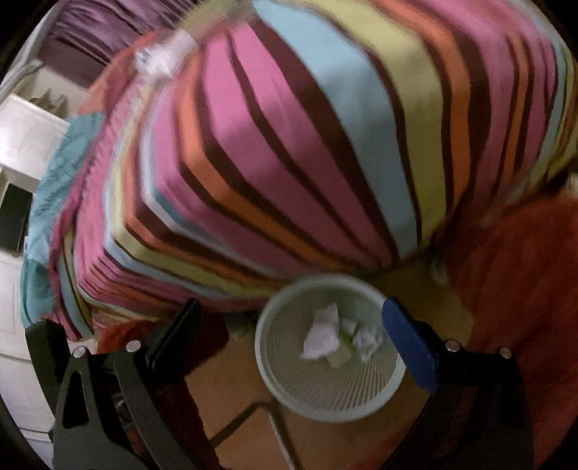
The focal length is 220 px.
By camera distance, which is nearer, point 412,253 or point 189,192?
point 189,192

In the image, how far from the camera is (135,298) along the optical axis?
0.985 feet

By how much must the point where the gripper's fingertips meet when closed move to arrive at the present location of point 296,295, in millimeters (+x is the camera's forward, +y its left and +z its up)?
(235, -5, -62)

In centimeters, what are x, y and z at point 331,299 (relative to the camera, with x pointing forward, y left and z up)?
(48.8, -8.7, -14.4)

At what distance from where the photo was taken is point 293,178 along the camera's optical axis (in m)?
0.139

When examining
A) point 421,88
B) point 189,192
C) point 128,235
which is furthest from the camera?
point 128,235

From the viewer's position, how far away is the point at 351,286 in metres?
0.308

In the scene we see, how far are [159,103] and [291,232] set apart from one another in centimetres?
20.6

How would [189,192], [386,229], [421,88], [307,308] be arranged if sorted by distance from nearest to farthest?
1. [421,88]
2. [189,192]
3. [386,229]
4. [307,308]

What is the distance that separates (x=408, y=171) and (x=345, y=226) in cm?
7.7

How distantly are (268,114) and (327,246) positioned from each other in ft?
0.490

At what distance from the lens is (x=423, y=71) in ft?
0.265

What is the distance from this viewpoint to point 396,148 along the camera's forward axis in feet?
0.415

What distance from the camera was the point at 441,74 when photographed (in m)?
0.079

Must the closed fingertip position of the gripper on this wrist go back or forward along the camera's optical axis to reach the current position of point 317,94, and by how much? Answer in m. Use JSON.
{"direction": "back", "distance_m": 0.029}

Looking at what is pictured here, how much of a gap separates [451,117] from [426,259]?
435 millimetres

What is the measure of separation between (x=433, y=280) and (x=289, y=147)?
1.575ft

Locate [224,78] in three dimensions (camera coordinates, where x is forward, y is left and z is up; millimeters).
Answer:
(126, 50, 115)

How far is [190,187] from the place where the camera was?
5.49 inches

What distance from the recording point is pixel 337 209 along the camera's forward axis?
17.5 centimetres

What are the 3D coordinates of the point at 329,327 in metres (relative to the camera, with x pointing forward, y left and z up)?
(0.435, -0.076, -0.192)

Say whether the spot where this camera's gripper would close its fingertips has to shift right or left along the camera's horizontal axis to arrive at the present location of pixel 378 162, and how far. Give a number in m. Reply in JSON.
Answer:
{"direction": "right", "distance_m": 0.057}

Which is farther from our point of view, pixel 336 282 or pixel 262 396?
pixel 262 396

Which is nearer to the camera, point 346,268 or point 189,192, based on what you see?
point 189,192

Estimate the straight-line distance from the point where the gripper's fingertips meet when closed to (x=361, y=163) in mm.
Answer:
95

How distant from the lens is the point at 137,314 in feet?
1.265

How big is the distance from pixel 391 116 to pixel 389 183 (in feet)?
0.207
